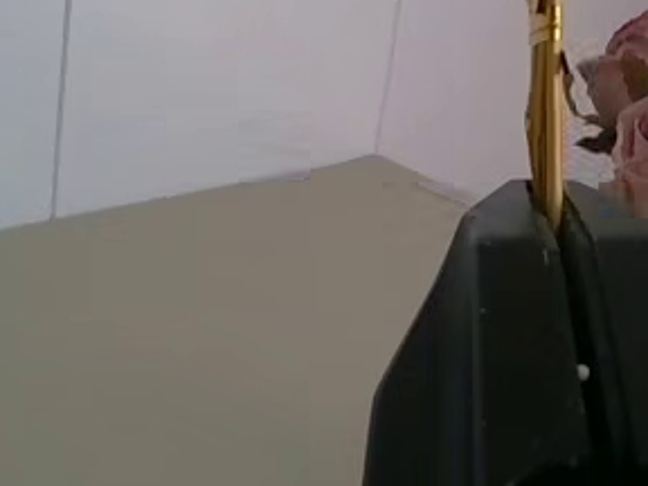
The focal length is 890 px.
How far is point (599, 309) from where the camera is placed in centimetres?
7.0

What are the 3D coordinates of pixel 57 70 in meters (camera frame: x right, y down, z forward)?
(-0.194, -0.128, 0.676)

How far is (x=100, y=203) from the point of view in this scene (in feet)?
2.473

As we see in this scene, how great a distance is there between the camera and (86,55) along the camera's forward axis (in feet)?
2.274

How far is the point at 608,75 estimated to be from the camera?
0.769ft

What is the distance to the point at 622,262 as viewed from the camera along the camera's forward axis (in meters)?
0.073

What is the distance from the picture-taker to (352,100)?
0.939 metres

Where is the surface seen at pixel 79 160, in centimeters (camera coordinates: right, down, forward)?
(-18.8, -6.6, 72.5)

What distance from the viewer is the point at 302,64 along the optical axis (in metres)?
0.865

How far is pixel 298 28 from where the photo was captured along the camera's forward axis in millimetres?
845

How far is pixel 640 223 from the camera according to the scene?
0.077 meters

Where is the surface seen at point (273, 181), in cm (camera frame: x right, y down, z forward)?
(-4.8, -6.3, 90.7)

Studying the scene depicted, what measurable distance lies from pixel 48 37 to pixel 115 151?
11.7cm
